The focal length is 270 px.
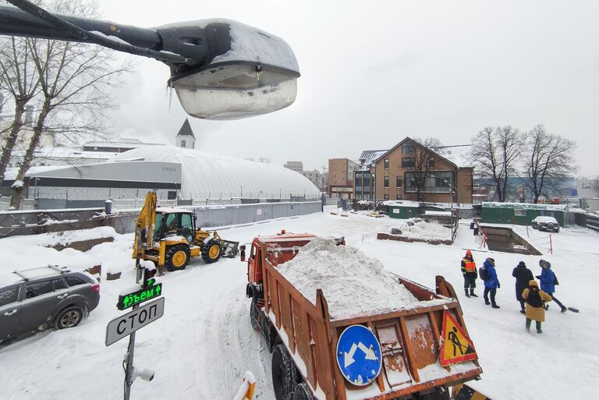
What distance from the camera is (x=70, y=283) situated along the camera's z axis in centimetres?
685

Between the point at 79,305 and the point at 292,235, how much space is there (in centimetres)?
558

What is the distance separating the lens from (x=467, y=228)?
1116 inches

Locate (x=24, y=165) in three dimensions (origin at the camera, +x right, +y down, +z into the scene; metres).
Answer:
(-15.23, -1.90, 15.16)

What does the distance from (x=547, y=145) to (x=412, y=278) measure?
43.2 m

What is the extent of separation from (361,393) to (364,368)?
0.79 feet

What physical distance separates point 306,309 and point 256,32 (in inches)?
123

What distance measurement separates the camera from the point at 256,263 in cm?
673

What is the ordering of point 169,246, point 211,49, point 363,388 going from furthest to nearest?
point 169,246 > point 363,388 > point 211,49

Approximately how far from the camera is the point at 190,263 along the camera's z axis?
12586 mm

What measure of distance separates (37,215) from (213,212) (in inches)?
431

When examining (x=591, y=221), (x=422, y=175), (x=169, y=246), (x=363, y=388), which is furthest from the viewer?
(x=422, y=175)

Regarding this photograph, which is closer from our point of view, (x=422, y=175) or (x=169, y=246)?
(x=169, y=246)

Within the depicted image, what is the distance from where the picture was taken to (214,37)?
5.09 feet

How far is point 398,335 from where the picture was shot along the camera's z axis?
3473 mm

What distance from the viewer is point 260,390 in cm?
480

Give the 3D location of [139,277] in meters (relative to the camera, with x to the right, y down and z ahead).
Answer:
(-2.58, 1.24, 4.41)

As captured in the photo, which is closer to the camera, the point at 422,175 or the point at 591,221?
the point at 591,221

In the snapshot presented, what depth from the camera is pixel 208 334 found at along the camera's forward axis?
6.64 m

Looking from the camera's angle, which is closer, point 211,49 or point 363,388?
point 211,49

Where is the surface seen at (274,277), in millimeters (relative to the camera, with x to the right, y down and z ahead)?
(-480, 1478, 5188)

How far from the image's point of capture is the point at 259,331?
679cm

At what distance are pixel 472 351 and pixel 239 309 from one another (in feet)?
20.0
